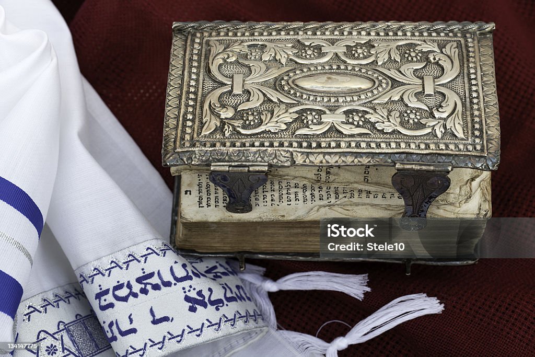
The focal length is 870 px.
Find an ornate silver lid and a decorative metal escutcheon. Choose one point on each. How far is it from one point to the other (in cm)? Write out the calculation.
Ornate silver lid: at (333, 94), depth ≈ 39.2 cm
Decorative metal escutcheon: at (418, 195), depth ≈ 38.6 cm
Gap in the image plane ≈ 5.8 cm
Depth gap = 39.2 − 38.6 = 0.6 cm
Straight-line distance = √(gap in the image plane² + depth gap²) = √(5.8² + 0.6²) = 5.8 cm
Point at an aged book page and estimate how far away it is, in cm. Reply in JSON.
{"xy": [306, 206], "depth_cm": 40.1}
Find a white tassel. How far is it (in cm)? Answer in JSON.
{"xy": [300, 284], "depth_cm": 43.0}
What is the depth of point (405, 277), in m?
0.427
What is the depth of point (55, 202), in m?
0.407
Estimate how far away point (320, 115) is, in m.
0.384
